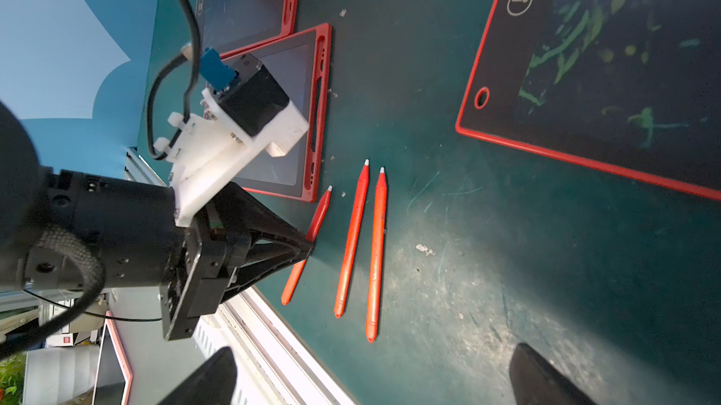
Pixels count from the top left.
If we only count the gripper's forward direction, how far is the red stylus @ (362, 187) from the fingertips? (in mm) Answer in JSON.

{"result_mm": 134}

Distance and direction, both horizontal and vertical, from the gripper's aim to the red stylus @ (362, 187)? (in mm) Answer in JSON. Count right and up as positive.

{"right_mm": -5, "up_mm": 4}

